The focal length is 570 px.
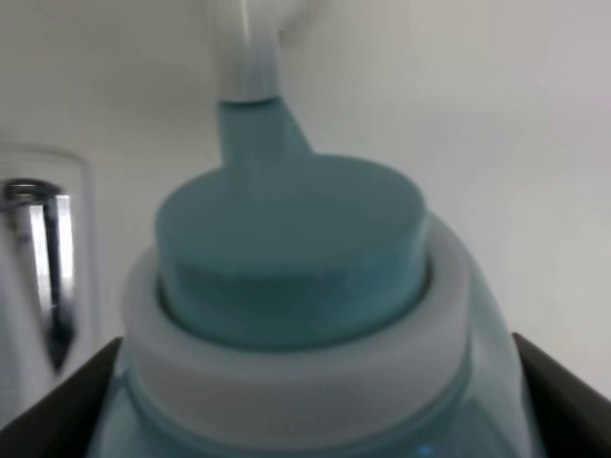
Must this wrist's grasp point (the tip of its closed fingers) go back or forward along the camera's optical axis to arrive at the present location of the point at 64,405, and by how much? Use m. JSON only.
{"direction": "back", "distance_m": 0.026}

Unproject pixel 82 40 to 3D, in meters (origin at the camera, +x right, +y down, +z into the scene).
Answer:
(-0.091, -0.079, 0.240)

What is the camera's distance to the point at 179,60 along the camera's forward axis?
0.237 meters

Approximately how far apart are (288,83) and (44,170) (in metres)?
0.114

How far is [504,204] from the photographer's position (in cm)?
23.5

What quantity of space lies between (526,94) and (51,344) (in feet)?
0.747

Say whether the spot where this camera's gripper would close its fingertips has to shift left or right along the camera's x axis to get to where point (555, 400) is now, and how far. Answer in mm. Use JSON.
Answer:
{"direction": "right", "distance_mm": 40}

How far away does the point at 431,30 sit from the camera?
0.220 m

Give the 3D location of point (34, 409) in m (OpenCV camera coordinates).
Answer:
(-0.040, 0.027, 0.088)

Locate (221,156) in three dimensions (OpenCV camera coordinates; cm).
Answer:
(-3.5, -3.2, 24.5)

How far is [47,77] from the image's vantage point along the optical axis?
0.246 meters

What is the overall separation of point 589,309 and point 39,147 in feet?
0.798

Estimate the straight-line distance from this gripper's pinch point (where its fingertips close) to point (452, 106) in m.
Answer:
0.144

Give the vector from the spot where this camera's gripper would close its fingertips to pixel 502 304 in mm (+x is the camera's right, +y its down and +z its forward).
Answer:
(81, 0, 128)

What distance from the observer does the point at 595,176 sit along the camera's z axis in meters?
0.227

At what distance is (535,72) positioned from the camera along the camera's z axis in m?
0.220

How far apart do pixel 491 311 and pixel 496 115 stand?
0.275 feet

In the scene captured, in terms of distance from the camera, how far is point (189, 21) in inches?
8.99

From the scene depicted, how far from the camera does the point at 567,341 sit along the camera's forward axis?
0.804 feet

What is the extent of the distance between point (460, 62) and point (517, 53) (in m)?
0.021

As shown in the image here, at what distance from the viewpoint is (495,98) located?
0.735 feet

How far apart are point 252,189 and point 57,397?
173mm
